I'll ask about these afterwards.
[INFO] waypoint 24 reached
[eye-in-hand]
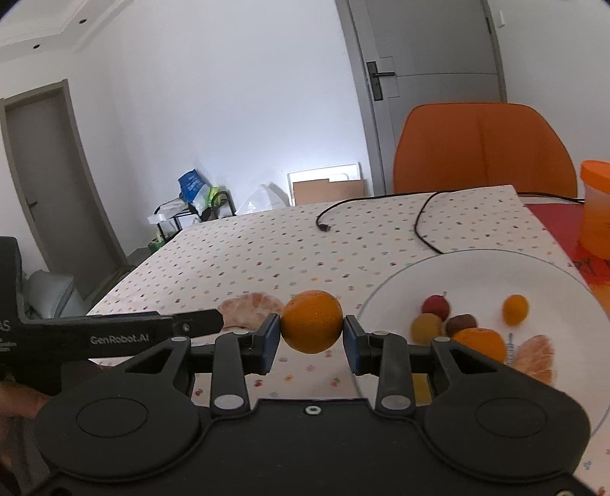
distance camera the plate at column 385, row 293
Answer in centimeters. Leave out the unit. 22.4
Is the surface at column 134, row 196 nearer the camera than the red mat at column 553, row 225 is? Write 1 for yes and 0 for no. 0
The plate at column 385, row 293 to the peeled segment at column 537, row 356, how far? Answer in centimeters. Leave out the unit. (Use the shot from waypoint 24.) 13.2
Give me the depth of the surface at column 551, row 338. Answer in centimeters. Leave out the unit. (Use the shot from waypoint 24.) 15.8
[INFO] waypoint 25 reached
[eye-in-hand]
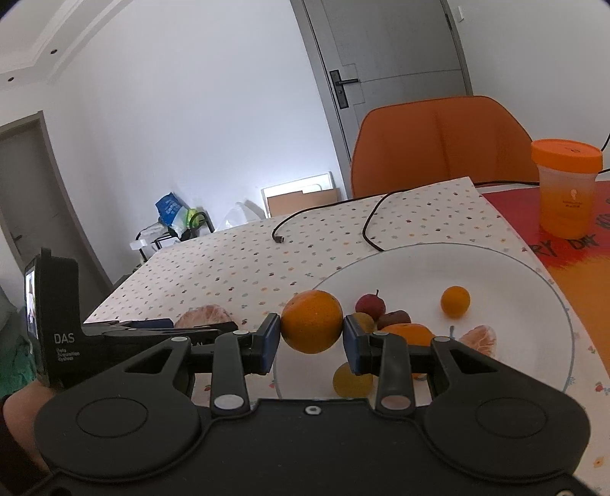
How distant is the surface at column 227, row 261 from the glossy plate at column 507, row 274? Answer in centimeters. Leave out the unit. 37.8
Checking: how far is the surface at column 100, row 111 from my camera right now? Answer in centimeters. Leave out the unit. 160.4
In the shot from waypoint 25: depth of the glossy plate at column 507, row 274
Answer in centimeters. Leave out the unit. 19.0
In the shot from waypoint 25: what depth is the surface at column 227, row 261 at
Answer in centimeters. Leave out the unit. 43.3
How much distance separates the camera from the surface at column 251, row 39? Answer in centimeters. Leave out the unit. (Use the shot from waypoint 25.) 130.7
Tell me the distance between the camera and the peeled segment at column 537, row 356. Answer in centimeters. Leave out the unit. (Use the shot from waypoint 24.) 13.8
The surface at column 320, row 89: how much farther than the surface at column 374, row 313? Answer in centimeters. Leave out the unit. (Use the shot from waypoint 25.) 119.5
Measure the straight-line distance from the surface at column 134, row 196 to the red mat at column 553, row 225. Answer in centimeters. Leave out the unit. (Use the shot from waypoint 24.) 274.1
